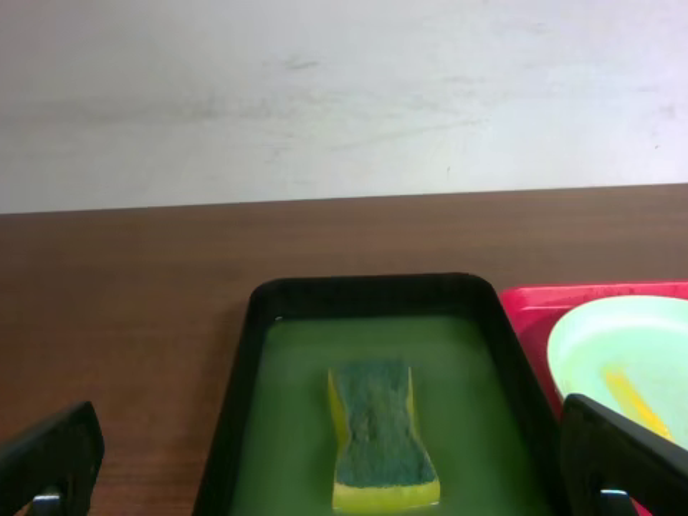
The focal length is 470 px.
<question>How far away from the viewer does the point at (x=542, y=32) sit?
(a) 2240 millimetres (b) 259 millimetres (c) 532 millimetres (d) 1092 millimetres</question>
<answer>c</answer>
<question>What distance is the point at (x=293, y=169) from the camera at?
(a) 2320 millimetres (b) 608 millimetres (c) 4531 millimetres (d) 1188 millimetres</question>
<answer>b</answer>
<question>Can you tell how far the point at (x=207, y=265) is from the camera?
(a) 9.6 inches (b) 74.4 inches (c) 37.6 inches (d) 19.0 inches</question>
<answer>d</answer>
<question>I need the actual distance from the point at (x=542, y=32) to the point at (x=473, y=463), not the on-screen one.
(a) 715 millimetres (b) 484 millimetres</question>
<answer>b</answer>
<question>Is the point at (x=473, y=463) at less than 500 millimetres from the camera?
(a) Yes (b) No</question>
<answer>a</answer>
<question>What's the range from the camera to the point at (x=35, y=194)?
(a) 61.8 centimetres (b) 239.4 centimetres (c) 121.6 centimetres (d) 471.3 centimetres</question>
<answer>a</answer>
